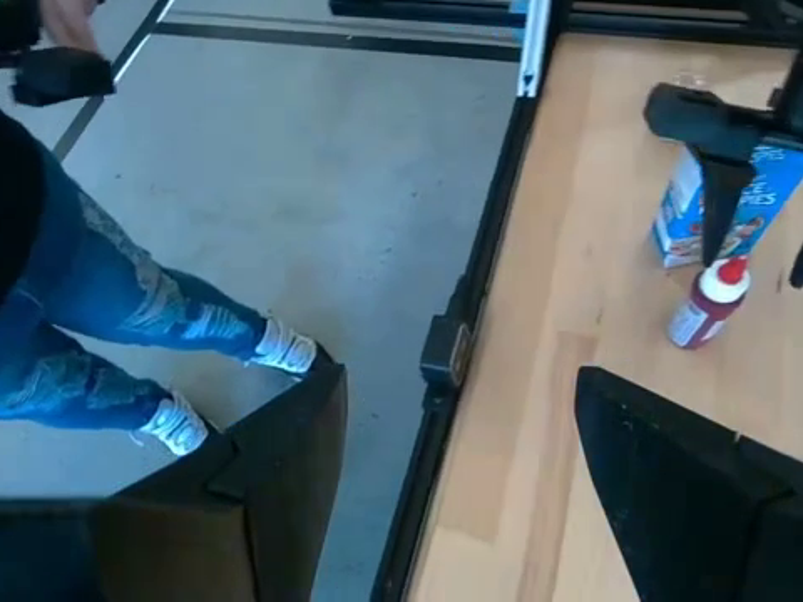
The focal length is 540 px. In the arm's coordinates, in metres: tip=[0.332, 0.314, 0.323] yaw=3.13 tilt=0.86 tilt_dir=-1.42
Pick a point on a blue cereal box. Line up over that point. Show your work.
Blue cereal box: pixel (780, 164)
Where the gripper would land: (510, 530)
Error right in the picture ≈ 0.203 m
Error up in the picture ≈ 0.220 m
Picture right, in the arm's axes = (cos(yaw), sin(yaw)) = (cos(3.13), sin(3.13)) = (-1.000, 0.012)
Picture up, in the arm's axes = (-sin(yaw), cos(yaw)) = (-0.012, -1.000)
Move = error right × picture right + error up × picture up = 0.203 × (-1.000, 0.012) + 0.220 × (-0.012, -1.000) = (-0.206, -0.218) m
New position = tip + move = (0.332, 0.314) + (-0.206, -0.218) = (0.126, 0.096) m
Distance to move = √((-0.206)² + (-0.218)²) = 0.300 m
Lined up already (within 0.02 m)? 0.300 ≥ 0.02, so no
